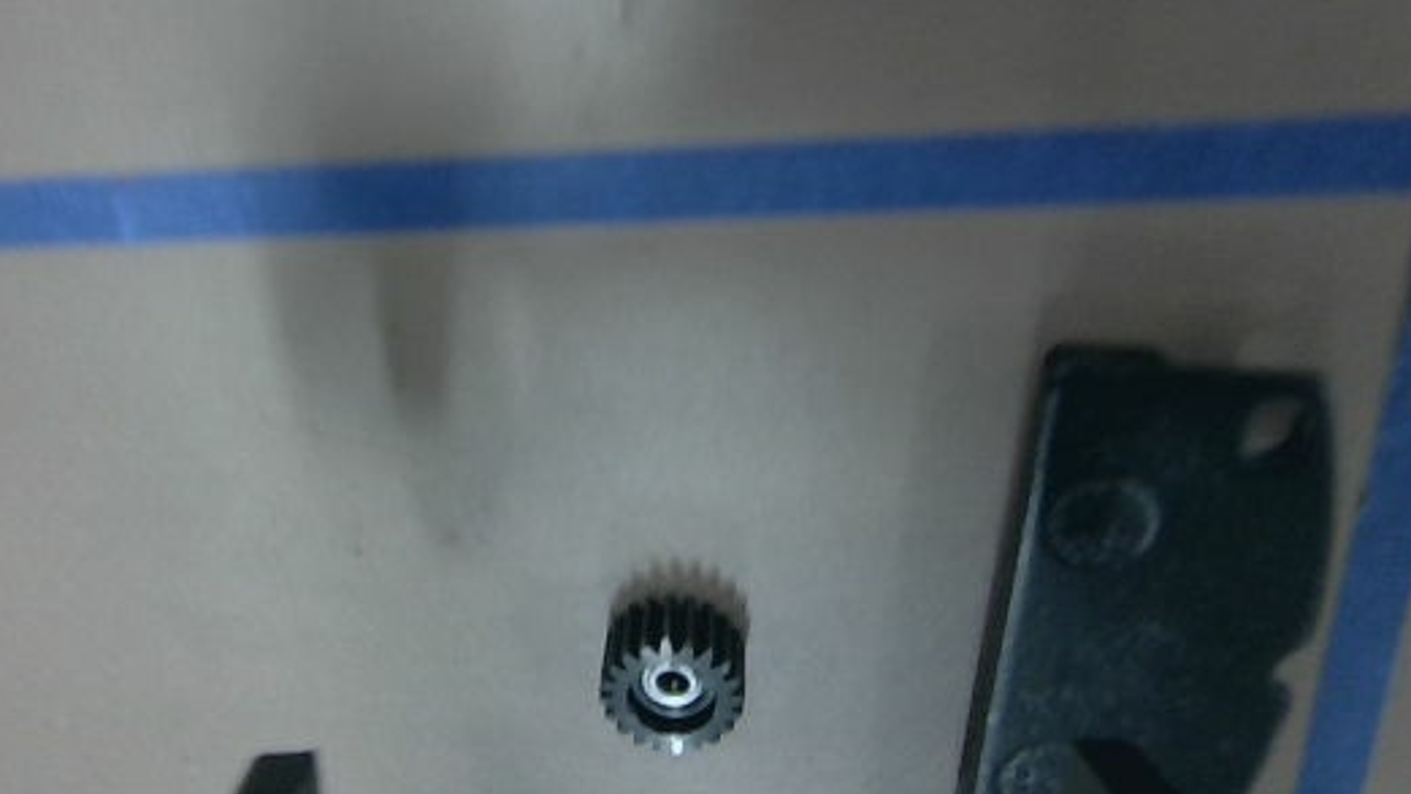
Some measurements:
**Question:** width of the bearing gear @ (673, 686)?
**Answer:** 2.1cm

